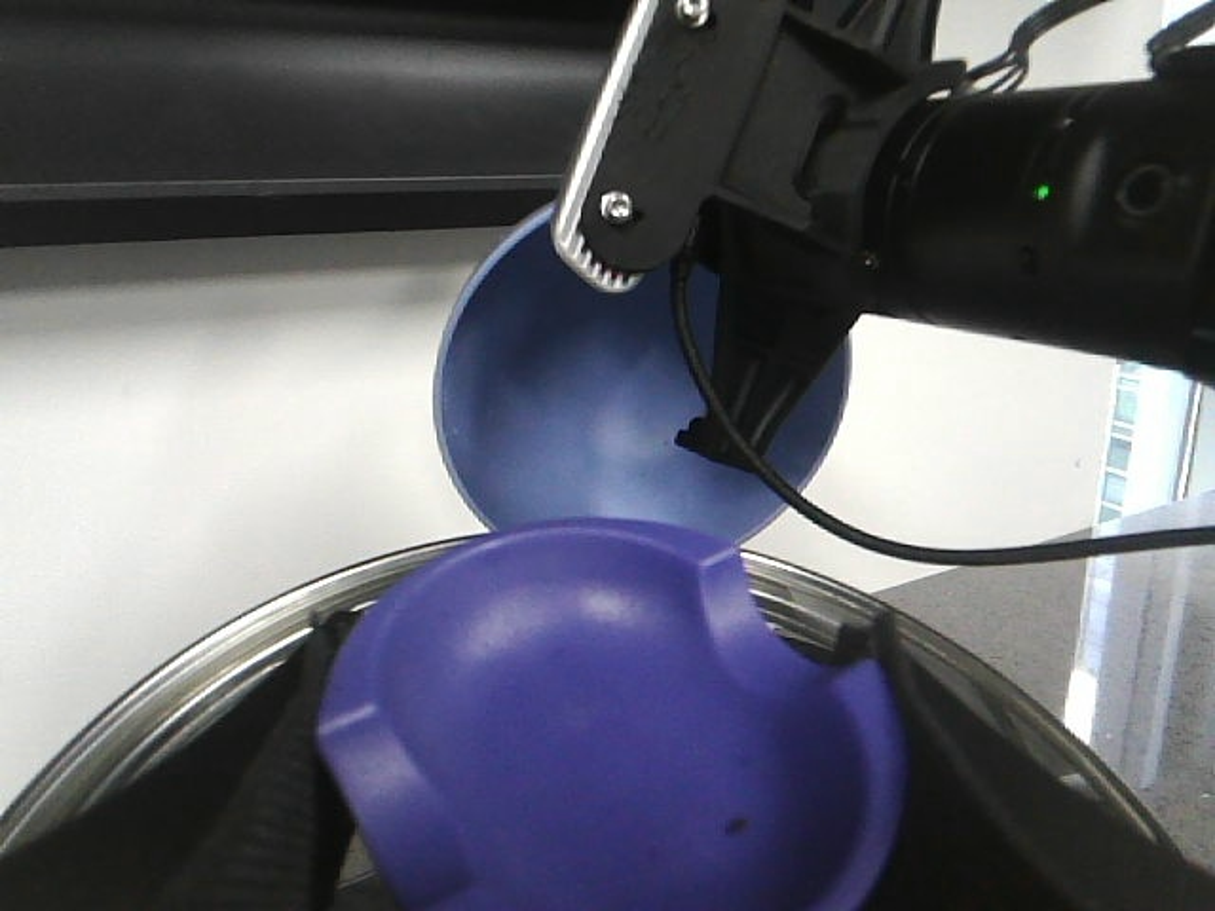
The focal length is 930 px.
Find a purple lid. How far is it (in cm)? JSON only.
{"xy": [572, 722], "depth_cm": 9.9}
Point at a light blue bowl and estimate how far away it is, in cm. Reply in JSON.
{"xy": [566, 397], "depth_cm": 34.5}
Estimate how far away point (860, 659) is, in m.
0.10
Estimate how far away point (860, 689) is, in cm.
9.7
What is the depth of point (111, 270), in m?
0.41
